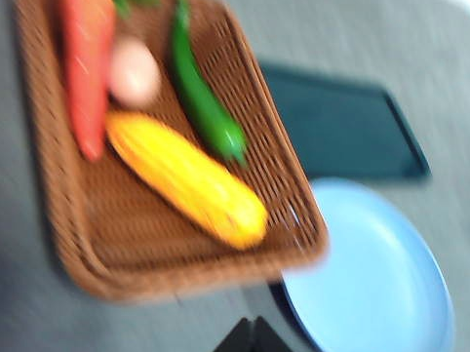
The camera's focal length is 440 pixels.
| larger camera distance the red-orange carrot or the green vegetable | The green vegetable. |
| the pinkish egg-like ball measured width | 0.04 metres. |
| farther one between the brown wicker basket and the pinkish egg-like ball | The pinkish egg-like ball. |
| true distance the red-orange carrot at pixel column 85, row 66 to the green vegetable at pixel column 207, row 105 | 0.10 metres. |
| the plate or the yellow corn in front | The yellow corn. |
